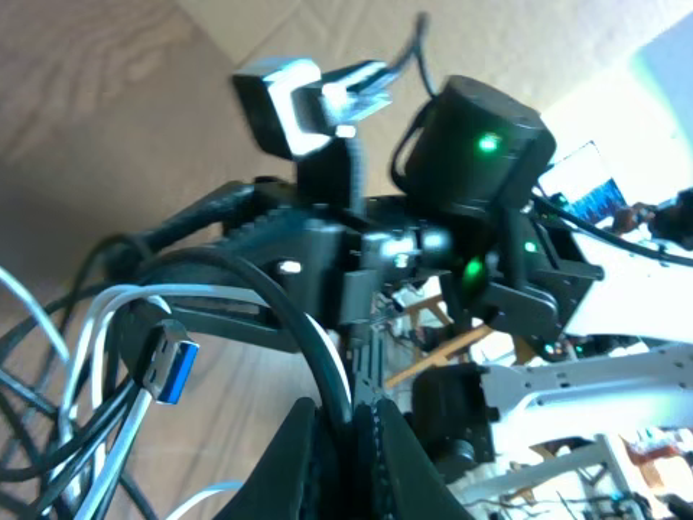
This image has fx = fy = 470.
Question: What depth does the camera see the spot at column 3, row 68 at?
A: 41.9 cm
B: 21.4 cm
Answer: A: 41.9 cm

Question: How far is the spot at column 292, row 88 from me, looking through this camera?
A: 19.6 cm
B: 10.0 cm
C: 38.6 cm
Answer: A: 19.6 cm

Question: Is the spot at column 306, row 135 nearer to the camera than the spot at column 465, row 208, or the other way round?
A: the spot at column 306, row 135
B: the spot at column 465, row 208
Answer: A: the spot at column 306, row 135

